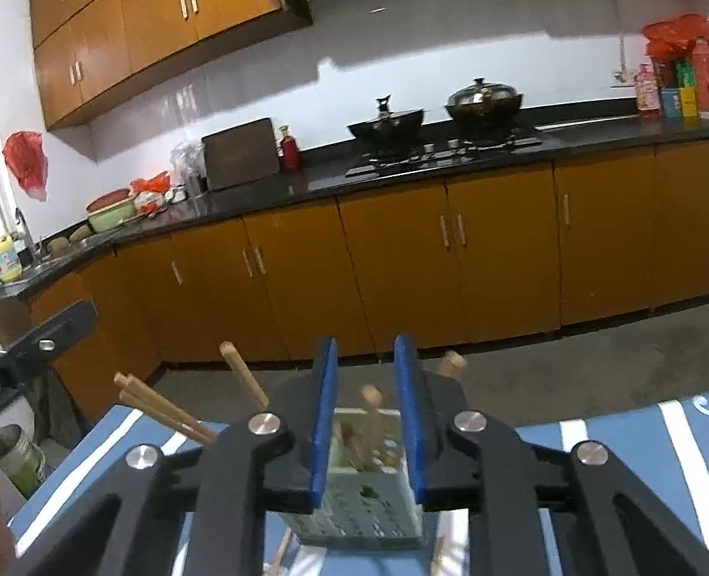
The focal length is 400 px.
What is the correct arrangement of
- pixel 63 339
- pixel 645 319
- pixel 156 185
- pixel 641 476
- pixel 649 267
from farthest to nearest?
pixel 156 185, pixel 645 319, pixel 649 267, pixel 641 476, pixel 63 339

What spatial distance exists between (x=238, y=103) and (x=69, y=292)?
123.8cm

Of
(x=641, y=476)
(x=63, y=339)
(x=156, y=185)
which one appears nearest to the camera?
(x=63, y=339)

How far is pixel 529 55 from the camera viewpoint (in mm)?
1479

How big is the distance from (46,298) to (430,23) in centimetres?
205.1

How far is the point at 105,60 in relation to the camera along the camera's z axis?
1.488 metres

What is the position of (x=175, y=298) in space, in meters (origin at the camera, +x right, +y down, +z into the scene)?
(-0.827, 0.062, 1.734)

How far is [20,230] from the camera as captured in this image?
1581 mm

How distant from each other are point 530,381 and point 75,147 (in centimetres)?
276.9

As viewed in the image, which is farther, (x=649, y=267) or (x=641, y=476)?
(x=649, y=267)

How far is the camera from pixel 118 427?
57.2 centimetres

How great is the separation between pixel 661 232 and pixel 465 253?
79.1 centimetres

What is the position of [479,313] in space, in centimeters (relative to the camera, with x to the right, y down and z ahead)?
(47.6, 10.3, 148.3)

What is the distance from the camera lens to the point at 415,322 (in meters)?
1.553

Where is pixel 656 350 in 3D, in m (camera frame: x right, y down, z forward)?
(1.140, 0.272, 1.202)

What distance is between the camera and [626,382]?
114.2cm

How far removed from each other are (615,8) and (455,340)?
1753 millimetres

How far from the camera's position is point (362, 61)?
1651 mm

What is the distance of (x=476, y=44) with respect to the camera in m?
1.511

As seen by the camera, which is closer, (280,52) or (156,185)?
(280,52)

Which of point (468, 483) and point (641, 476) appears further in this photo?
point (641, 476)

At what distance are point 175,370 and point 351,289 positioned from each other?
110.8 cm

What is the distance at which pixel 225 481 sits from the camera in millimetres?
64
